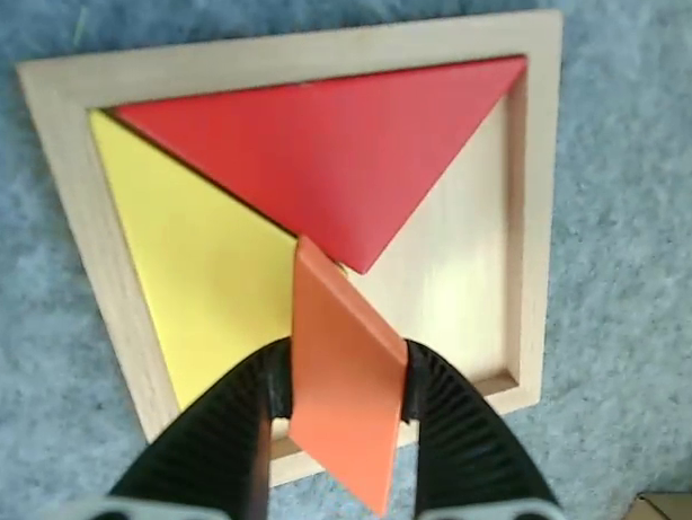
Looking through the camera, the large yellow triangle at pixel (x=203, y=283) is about 12.5cm away.
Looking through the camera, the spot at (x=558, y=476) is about 20.5cm away.
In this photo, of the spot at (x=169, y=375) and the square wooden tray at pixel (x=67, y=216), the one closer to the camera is the square wooden tray at pixel (x=67, y=216).
